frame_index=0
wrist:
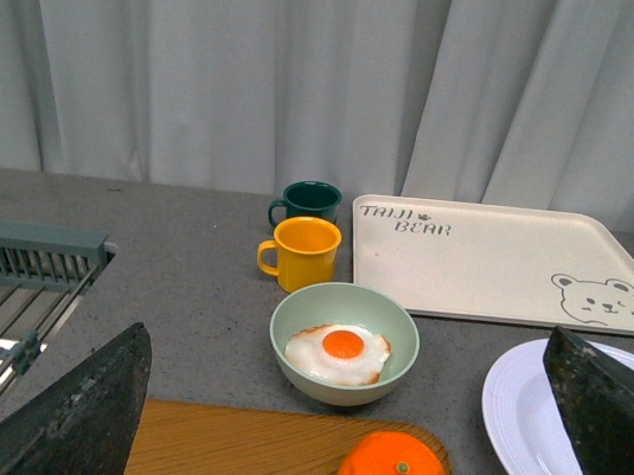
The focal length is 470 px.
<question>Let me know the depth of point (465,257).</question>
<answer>~64.3 cm</answer>
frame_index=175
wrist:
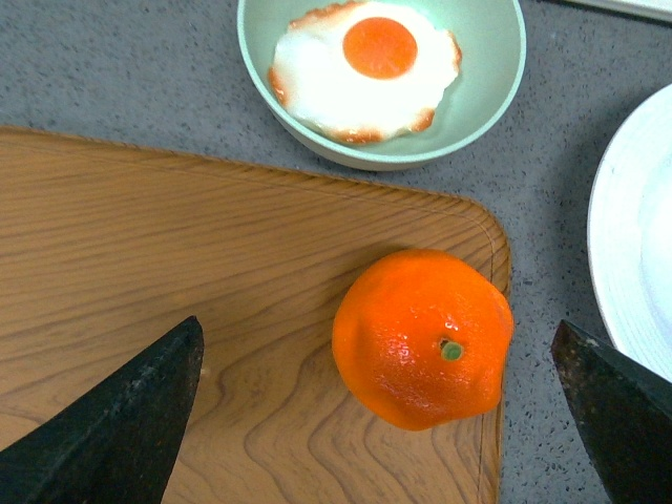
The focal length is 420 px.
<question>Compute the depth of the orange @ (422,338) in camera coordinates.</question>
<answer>~15.3 cm</answer>
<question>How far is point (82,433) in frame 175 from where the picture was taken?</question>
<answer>~6.4 cm</answer>
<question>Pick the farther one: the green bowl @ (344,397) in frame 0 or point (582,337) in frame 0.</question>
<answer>Point (582,337) in frame 0</answer>
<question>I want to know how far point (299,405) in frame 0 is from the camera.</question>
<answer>~41.7 cm</answer>
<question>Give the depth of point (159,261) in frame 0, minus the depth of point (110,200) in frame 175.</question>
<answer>38.7 cm</answer>
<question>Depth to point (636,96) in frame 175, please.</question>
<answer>~26.5 cm</answer>
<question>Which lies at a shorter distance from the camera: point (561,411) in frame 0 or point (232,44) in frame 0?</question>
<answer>Point (561,411) in frame 0</answer>
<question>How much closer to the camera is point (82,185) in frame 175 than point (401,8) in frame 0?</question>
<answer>40.1 cm</answer>
